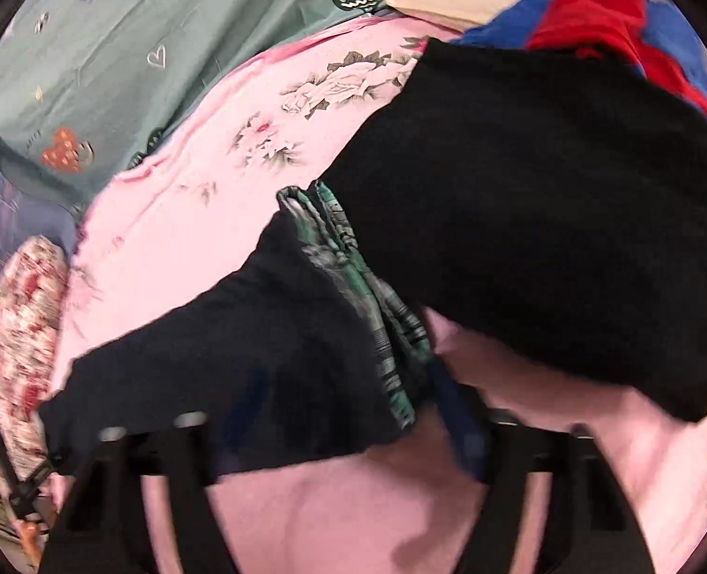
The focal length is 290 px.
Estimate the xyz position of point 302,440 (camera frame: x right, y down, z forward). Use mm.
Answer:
(-25, 75, 127)

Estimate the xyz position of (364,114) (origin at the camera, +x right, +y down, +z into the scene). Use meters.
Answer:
(0.012, -0.174, 0.255)

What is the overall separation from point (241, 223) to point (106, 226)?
47.1cm

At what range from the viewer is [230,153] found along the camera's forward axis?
1.049ft

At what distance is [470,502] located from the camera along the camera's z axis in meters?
0.090

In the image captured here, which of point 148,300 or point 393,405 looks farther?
point 148,300

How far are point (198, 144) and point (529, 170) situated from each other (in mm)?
455

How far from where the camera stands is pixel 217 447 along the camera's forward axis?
0.213 ft

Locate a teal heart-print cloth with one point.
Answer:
[92,74]

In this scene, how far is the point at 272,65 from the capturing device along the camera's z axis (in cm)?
39.5

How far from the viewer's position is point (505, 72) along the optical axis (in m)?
0.148

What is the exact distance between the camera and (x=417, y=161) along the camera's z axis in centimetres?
15.8

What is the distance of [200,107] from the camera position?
1.293ft

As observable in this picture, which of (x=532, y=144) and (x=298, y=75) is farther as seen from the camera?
(x=298, y=75)

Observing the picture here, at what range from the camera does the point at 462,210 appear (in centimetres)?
12.9

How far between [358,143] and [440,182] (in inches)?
3.37

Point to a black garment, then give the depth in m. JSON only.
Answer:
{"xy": [539, 216], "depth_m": 0.109}

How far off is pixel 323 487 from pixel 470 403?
85 mm

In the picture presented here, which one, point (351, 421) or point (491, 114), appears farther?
point (491, 114)
